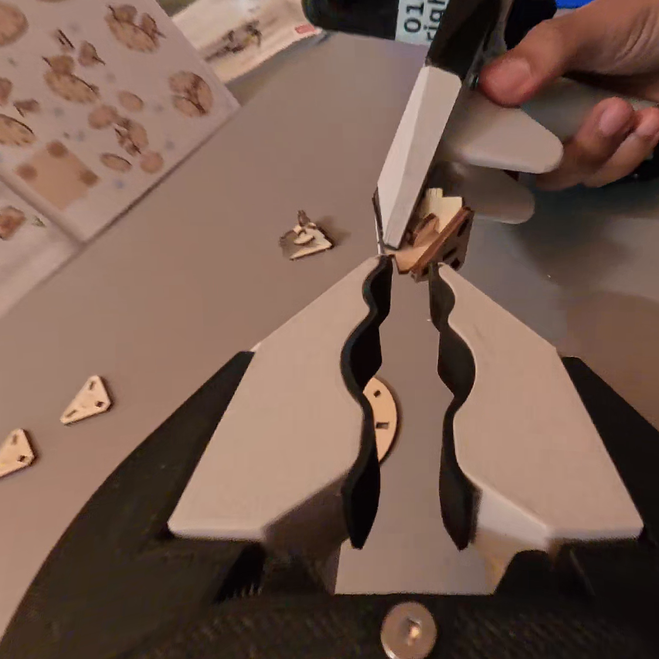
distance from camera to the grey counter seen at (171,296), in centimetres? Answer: ~32.8 centimetres
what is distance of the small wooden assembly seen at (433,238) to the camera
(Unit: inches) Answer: ~5.9 inches
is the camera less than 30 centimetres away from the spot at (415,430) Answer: Yes
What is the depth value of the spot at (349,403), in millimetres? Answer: ~85 millimetres
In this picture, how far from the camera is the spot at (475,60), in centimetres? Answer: ~16.3 centimetres
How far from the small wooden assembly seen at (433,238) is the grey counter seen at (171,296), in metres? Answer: ~0.221 metres
